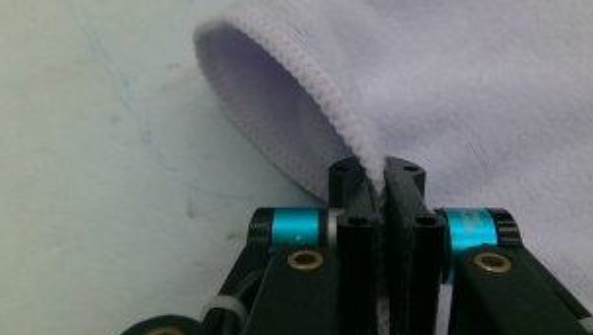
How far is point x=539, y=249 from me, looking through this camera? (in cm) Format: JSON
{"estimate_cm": 9.2}
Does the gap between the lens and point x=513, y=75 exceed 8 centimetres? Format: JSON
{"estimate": true}
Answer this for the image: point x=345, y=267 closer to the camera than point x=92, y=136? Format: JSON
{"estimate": true}
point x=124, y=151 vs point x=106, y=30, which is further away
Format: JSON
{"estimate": "point x=106, y=30"}
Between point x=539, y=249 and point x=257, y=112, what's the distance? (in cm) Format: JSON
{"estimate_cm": 7.8}
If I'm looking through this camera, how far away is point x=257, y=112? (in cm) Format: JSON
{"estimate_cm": 11.6}
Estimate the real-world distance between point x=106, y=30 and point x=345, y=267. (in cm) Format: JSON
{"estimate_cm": 13.0}
